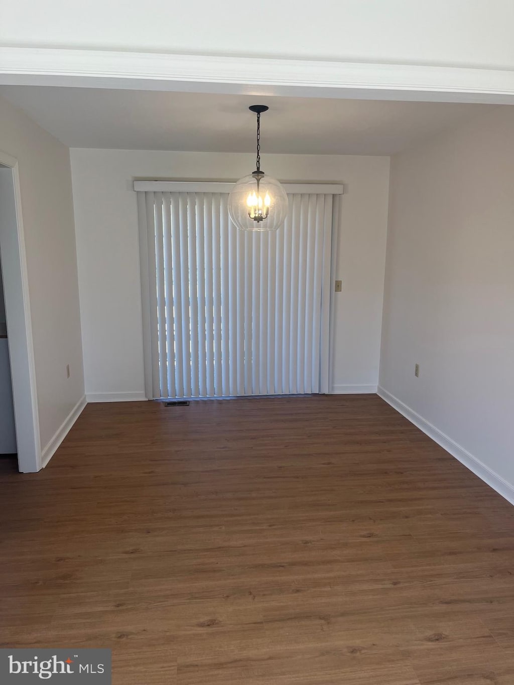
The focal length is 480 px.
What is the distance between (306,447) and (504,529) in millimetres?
1500

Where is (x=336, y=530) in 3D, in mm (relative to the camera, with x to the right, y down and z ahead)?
(445, 1056, 2682)

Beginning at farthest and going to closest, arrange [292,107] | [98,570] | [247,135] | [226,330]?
[226,330] > [247,135] > [292,107] > [98,570]

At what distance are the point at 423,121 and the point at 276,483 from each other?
271 cm

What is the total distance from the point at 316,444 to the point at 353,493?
79 cm

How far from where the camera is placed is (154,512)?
9.34ft

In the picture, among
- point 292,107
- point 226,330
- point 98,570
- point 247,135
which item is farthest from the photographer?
point 226,330

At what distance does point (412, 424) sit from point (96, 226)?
3.46m

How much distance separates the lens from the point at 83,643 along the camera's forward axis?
6.22ft

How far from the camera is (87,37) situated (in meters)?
1.46

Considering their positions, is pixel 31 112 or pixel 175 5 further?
pixel 31 112

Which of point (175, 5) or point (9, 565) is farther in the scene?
point (9, 565)

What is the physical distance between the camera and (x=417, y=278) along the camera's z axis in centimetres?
416

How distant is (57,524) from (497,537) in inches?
96.7

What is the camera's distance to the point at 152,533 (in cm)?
264

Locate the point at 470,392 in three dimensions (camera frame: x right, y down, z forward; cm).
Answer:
(151, 35, 336)

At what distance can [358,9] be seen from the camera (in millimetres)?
1524

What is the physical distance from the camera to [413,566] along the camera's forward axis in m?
2.37

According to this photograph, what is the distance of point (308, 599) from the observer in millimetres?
2146

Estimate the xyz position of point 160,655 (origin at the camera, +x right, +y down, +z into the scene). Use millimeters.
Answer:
(-373, 1213, 1850)

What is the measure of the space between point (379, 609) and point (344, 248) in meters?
3.50

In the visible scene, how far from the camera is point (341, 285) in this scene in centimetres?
491
